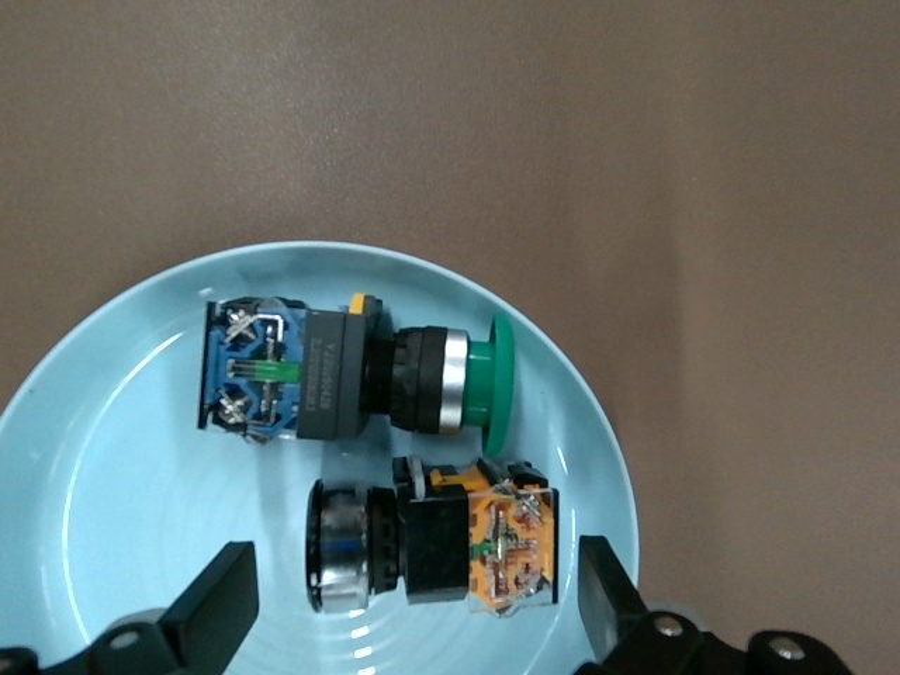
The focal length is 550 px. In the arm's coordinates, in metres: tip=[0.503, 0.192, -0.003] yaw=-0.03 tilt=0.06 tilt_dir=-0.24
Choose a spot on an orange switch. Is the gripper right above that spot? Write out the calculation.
Orange switch: at (443, 550)
Spot straight below the gripper: (420, 549)
Error right in the picture ≈ 0.007 m
Error up in the picture ≈ 0.010 m
Picture right, in the arm's axes = (cos(yaw), sin(yaw)) = (cos(-0.03), sin(-0.03)) = (1.000, -0.030)
Picture up, in the arm's axes = (-sin(yaw), cos(yaw)) = (0.030, 1.000)
Move = error right * picture right + error up * picture up = 0.007 * (1.000, -0.030) + 0.010 * (0.030, 1.000) = (0.007, 0.010) m
New position = tip + move = (0.503, 0.192) + (0.007, 0.010) = (0.510, 0.202) m
Length of the move = sqrt(0.007^2 + 0.010^2) = 0.012 m
Lined up (within 0.02 m)? 0.012 < 0.02, so yes
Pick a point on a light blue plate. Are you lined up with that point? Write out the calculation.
Light blue plate: at (85, 480)
Spot straight below the gripper: (420, 549)
Error right in the picture ≈ -0.099 m
Error up in the picture ≈ 0.024 m
Picture right, in the arm's axes = (cos(yaw), sin(yaw)) = (cos(-0.03), sin(-0.03)) = (1.000, -0.030)
Picture up, in the arm's axes = (-sin(yaw), cos(yaw)) = (0.030, 1.000)
Move = error right * picture right + error up * picture up = -0.099 * (1.000, -0.030) + 0.024 * (0.030, 1.000) = (-0.098, 0.027) m
New position = tip + move = (0.503, 0.192) + (-0.098, 0.027) = (0.405, 0.219) m
Length of the move = sqrt((-0.098)^2 + 0.027^2) = 0.102 m
Lined up (within 0.02 m)? 0.102 >= 0.02, so no
